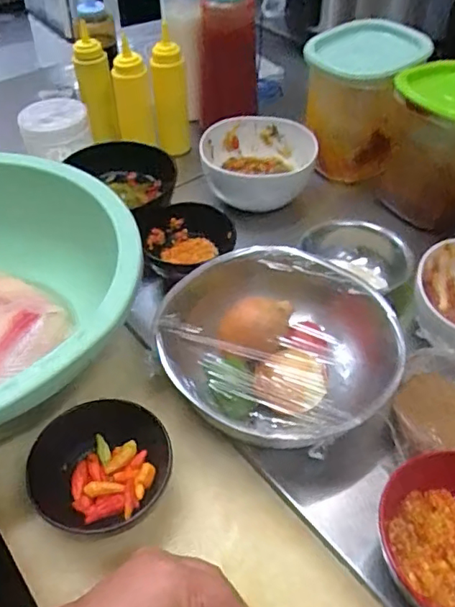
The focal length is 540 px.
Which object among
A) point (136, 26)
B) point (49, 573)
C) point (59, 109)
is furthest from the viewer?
point (136, 26)

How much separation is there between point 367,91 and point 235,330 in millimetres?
363

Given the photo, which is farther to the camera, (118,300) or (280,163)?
(280,163)

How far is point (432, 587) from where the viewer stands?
0.377m

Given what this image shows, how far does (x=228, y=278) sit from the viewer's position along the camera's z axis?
0.547 metres

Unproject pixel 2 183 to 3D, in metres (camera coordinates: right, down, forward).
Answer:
(-0.242, -0.129, 0.579)

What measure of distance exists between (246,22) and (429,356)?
0.517m

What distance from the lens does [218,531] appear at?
42.7 centimetres

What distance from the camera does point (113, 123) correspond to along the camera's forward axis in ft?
2.623

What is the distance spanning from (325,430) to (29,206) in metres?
0.396

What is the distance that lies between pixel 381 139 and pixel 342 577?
521mm

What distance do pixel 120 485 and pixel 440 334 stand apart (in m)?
0.317

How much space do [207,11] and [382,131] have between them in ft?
0.918

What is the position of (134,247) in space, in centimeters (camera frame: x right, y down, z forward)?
(-8.4, -5.0, 48.3)

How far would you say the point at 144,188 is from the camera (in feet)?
2.296

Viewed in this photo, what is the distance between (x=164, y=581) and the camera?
32.5 cm

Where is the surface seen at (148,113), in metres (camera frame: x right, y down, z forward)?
(-0.117, -0.281, 0.802)

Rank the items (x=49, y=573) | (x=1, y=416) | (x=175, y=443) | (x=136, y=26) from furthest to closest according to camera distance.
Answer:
(x=136, y=26)
(x=175, y=443)
(x=49, y=573)
(x=1, y=416)

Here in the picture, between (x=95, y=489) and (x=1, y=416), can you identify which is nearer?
(x=1, y=416)

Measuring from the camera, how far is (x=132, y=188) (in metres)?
0.703

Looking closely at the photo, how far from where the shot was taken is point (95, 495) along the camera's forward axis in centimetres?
42.8

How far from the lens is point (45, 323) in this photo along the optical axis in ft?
1.812

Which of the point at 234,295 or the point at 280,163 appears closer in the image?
the point at 234,295
